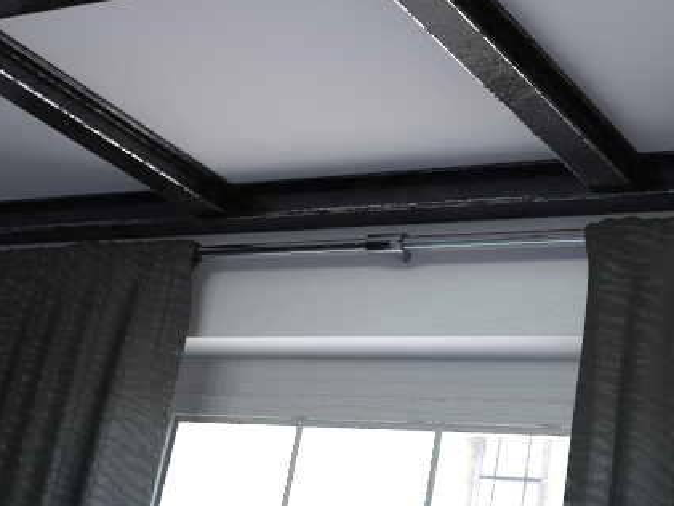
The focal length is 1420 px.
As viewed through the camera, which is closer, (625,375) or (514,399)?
(625,375)

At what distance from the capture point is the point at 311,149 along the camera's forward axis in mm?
2655

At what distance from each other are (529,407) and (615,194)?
43cm

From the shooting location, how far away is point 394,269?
270 cm

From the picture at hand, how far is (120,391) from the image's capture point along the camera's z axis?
281cm

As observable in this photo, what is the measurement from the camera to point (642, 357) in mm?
2219

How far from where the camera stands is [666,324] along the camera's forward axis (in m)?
2.24

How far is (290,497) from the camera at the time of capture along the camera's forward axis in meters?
2.81

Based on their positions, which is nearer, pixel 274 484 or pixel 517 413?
pixel 517 413

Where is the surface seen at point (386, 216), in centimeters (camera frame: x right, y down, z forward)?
(9, -7, 270)

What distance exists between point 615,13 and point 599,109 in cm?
32

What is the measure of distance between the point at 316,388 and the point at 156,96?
0.69 meters

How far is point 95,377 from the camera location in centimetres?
286

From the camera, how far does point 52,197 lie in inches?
126

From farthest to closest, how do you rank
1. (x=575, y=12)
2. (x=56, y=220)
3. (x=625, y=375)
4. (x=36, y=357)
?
(x=56, y=220) → (x=36, y=357) → (x=625, y=375) → (x=575, y=12)

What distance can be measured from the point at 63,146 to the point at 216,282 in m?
0.41

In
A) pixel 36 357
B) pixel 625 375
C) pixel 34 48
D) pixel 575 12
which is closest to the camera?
pixel 575 12

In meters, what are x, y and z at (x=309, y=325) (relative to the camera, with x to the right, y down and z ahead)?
(-0.05, 0.14, 2.76)

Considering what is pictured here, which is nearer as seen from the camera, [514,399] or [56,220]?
[514,399]

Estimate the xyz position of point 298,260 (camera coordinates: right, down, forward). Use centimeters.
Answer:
(-8, 1, 284)

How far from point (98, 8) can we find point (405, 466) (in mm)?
1038

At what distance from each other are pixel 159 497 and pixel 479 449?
2.38 feet

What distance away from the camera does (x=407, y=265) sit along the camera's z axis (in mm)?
2688
